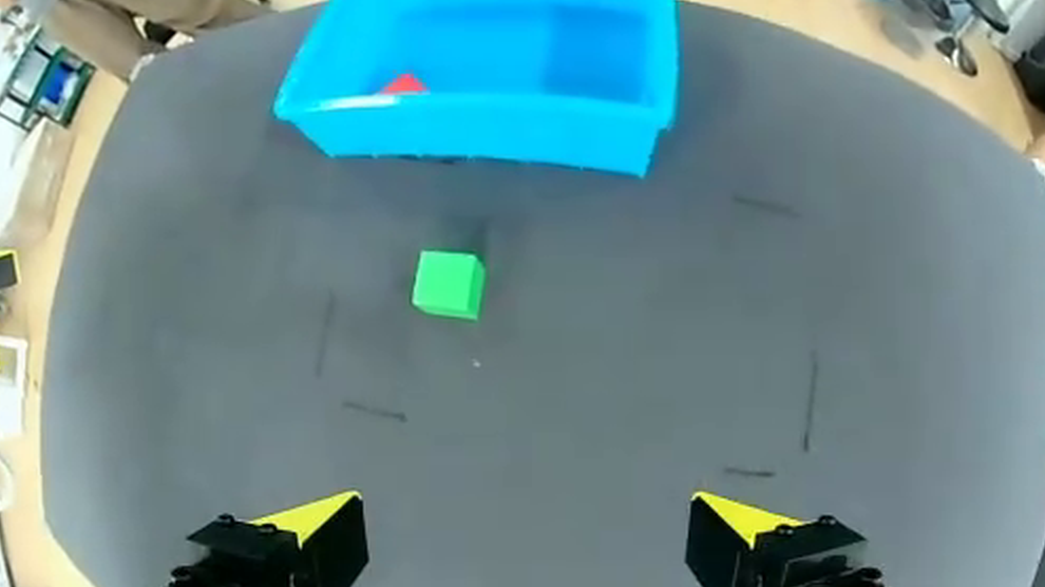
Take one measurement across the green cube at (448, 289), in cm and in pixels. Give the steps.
Physical size ≈ 3.3 cm
Edges: (444, 316), (454, 253)
Size in pixels = √((454 - 444)² + (316 - 253)²) = 64 px
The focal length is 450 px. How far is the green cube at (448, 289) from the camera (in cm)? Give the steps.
Depth = focal length × physical size / size in pixels = 450 × 3.3 / 64 = 23.2 cm
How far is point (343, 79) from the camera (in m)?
0.250
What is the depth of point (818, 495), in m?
0.224
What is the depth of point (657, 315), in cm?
24.4
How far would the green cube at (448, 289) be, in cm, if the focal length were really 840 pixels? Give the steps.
Depth = focal length × physical size / size in pixels = 840 × 3.3 / 64 = 43.3 cm
